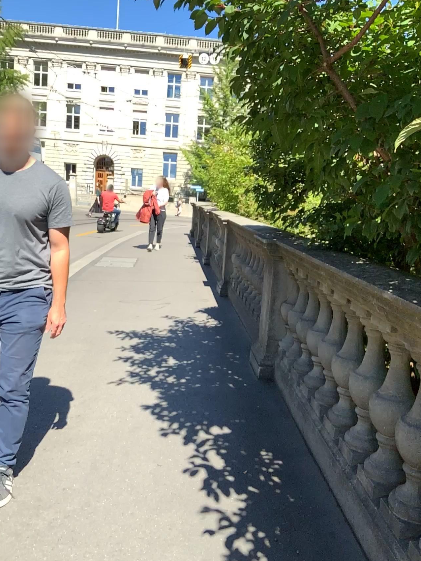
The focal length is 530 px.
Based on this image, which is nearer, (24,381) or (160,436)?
(24,381)

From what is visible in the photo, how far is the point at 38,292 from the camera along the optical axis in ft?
7.80

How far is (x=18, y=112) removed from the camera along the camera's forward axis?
2.16 m

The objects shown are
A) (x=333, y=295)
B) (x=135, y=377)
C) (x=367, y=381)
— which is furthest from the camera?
(x=135, y=377)

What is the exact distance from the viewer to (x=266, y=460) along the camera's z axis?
8.93 ft

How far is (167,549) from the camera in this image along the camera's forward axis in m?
2.02

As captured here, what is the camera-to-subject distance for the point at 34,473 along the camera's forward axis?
2.52 metres

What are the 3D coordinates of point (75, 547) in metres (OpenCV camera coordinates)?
(-0.52, 1.03, 2.03)

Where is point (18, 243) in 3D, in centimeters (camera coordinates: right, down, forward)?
(-84, -16, 231)

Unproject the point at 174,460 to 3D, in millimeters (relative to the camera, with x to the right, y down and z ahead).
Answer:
(-182, 924, 2695)

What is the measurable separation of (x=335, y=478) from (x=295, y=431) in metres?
0.67

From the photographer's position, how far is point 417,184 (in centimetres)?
191

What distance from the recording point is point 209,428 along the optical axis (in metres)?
3.07

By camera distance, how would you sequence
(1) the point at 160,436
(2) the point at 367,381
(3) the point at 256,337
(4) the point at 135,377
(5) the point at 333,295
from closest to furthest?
(2) the point at 367,381, (5) the point at 333,295, (1) the point at 160,436, (4) the point at 135,377, (3) the point at 256,337

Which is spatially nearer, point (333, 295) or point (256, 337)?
point (333, 295)

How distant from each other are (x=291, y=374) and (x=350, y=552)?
156cm

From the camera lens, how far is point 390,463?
6.88ft

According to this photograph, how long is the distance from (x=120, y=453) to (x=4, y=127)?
5.52ft

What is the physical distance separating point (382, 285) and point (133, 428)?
5.78 feet

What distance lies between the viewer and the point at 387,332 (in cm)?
204

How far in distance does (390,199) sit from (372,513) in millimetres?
1238

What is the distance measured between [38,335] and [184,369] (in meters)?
1.91
